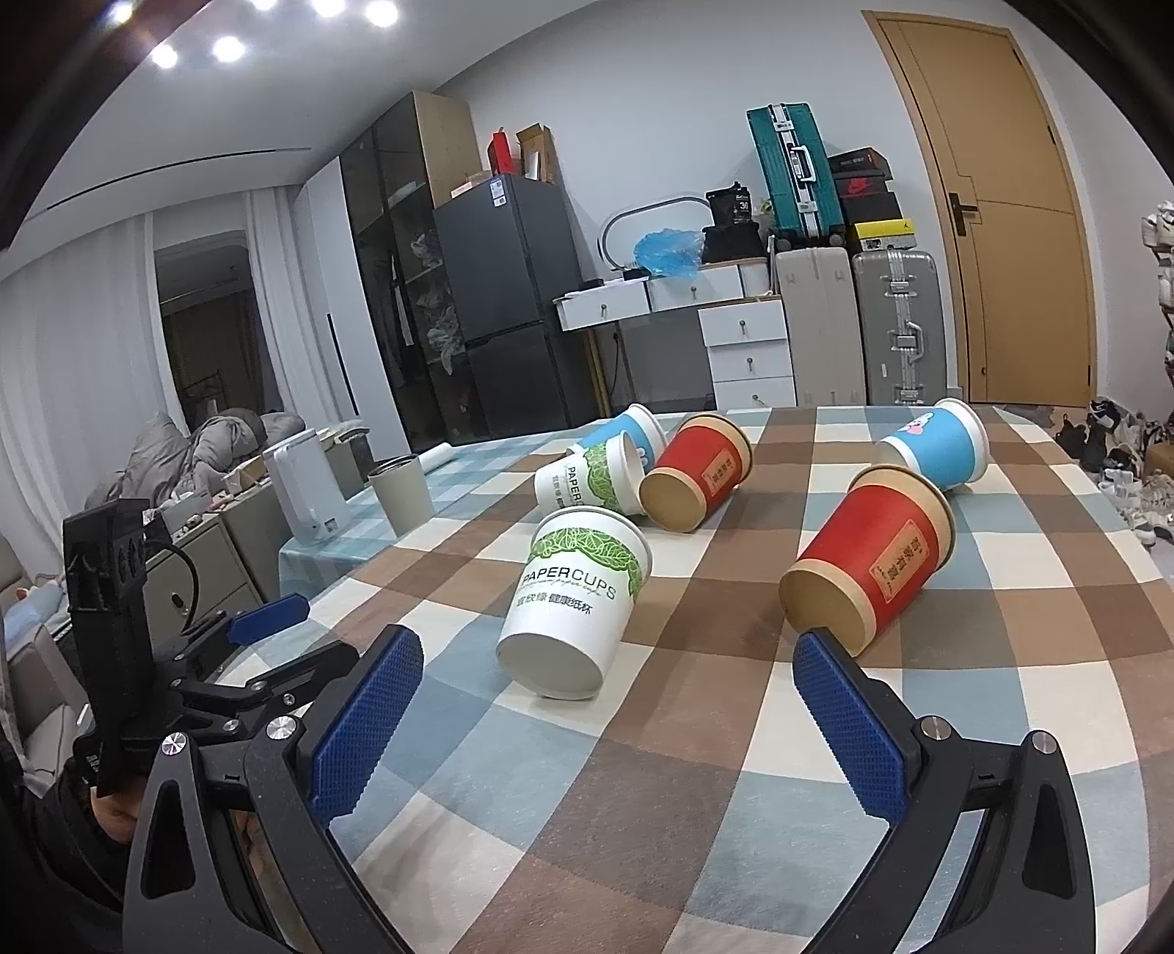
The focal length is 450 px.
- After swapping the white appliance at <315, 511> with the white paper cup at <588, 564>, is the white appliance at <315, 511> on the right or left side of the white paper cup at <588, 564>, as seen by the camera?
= right
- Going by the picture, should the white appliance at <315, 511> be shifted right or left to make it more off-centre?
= left
